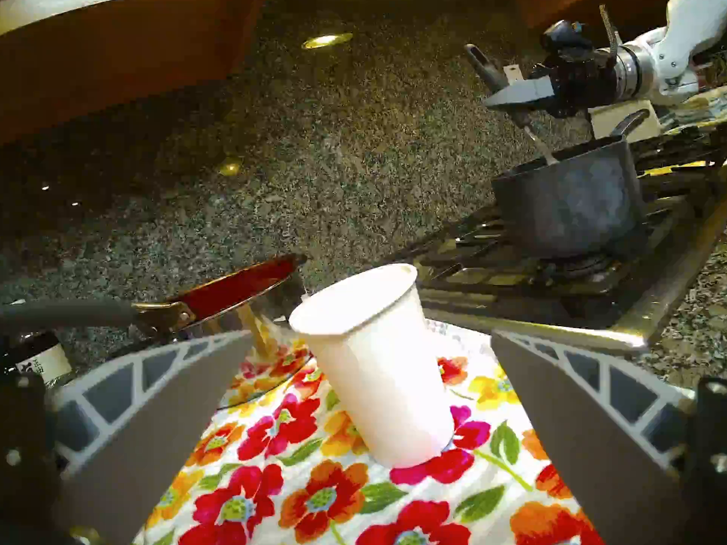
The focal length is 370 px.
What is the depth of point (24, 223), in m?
0.491
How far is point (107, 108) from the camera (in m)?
0.559
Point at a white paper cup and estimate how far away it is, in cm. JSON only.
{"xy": [374, 364], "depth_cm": 18.9}
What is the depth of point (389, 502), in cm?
18.9
